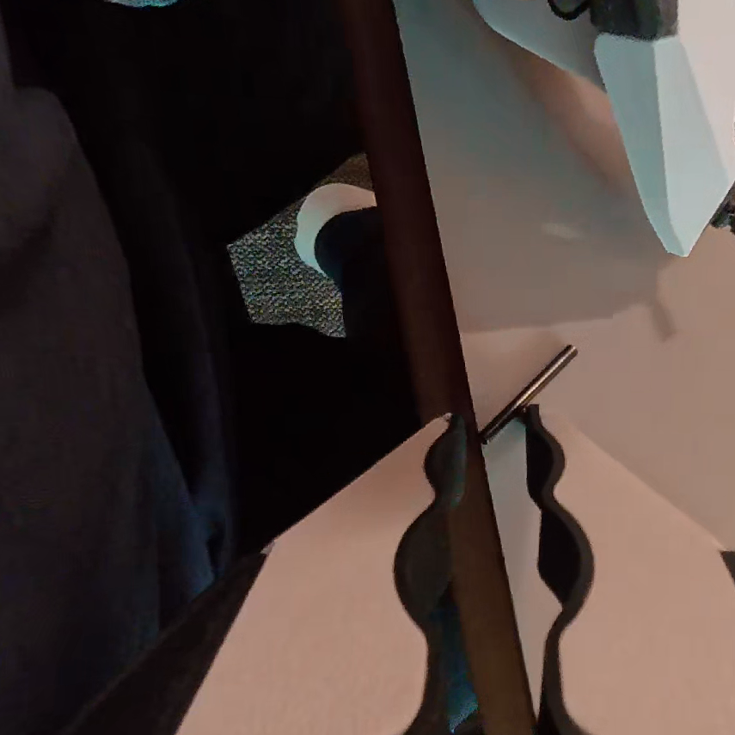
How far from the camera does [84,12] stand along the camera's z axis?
0.583 ft

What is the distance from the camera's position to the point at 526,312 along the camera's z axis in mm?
157

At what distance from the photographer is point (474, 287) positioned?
0.155 metres

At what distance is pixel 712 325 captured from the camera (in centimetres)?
17.2

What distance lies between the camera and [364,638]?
0.256 ft

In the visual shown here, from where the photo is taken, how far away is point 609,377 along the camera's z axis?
16.0 centimetres

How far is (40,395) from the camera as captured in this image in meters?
0.130

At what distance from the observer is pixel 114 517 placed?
0.447ft

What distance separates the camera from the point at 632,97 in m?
0.124
